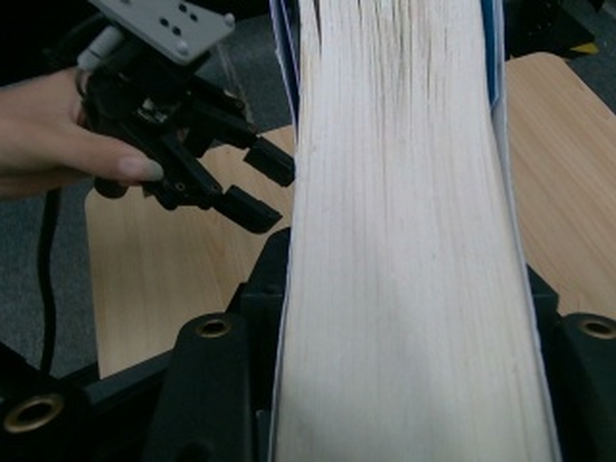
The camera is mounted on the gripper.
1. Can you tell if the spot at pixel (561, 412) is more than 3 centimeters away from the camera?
Yes
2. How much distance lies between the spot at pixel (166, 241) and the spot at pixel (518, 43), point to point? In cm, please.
143.8 centimeters
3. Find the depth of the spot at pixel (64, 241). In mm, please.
1183 millimeters
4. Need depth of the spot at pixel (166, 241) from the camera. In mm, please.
436 millimeters
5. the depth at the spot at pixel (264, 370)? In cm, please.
7.3 centimeters
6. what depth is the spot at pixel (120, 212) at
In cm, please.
46.0 centimeters
